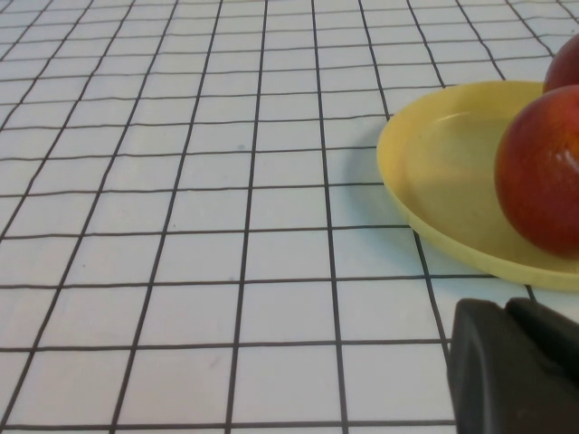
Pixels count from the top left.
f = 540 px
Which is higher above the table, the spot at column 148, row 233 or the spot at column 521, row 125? The spot at column 521, row 125 is higher.
